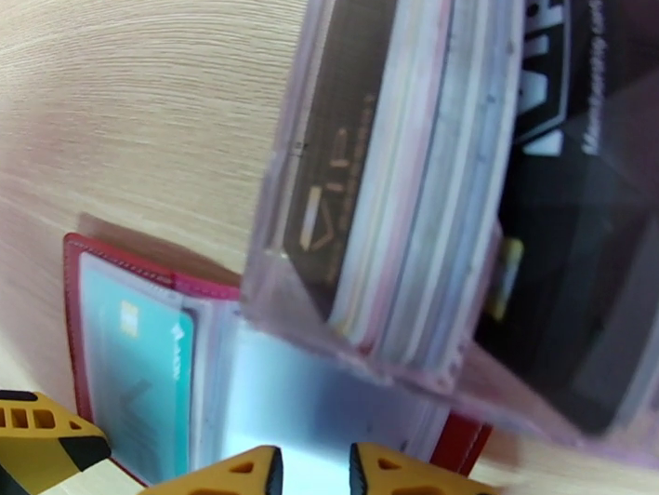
Operator: Determine whether the gripper is lined up with the teal credit card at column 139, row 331 to a tolerance of 38 mm. Reply YES or NO.
Robot: NO
Operator: gripper pushed 80 mm where it points... still short of the teal credit card? Reply YES or NO.
Robot: NO
